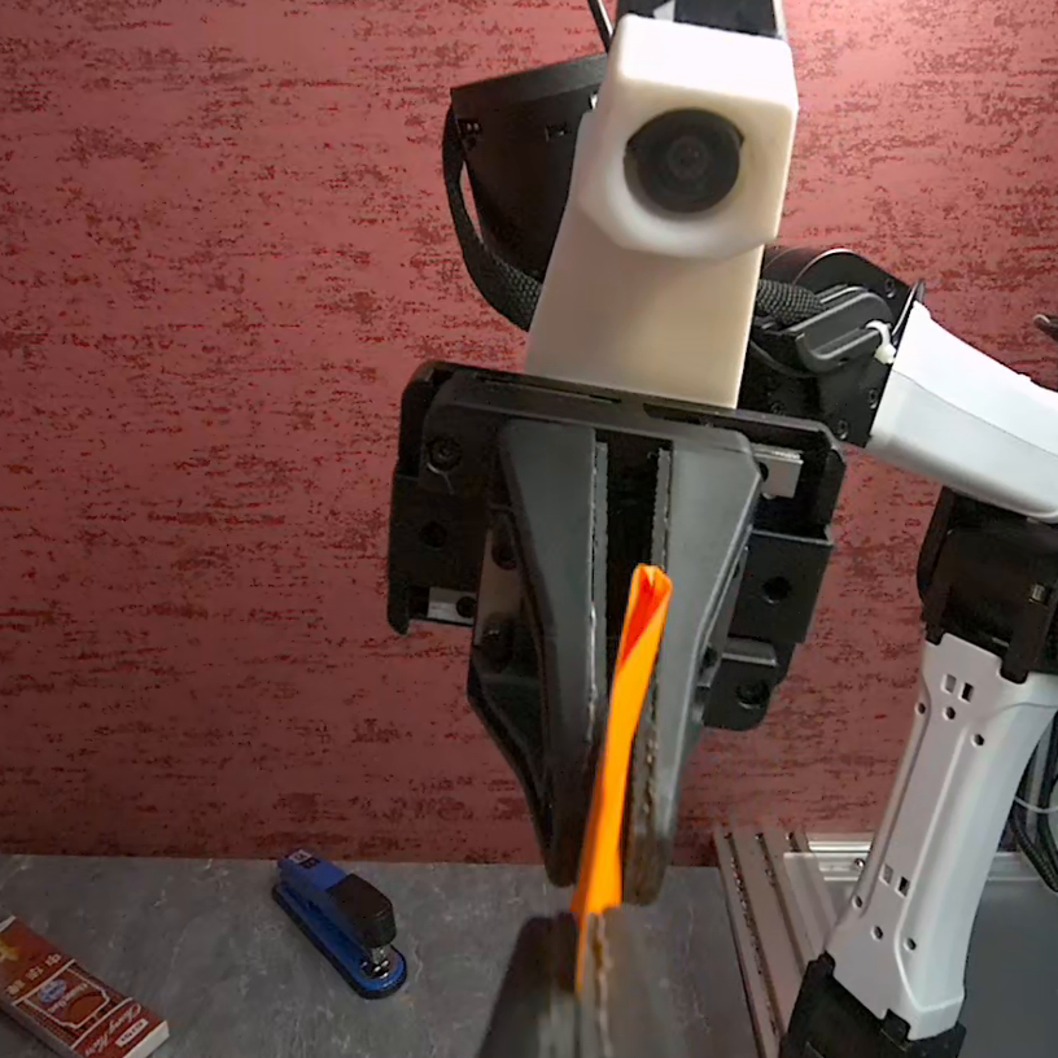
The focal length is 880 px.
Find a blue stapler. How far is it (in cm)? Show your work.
Location: (341, 910)
Edge pixels: (291, 854), (403, 981)
Size in pixels = √((403 - 291)² + (981 - 854)²) = 169 px
Actual size ≈ 14.4 cm
Distance from the camera = focal length × actual size / size in pixels = 880 × 14.4 / 169 = 75.0 cm
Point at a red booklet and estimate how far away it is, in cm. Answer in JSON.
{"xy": [12, 965], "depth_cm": 67.2}
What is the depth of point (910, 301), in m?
0.33
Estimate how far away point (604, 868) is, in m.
0.10
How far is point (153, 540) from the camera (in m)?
0.76
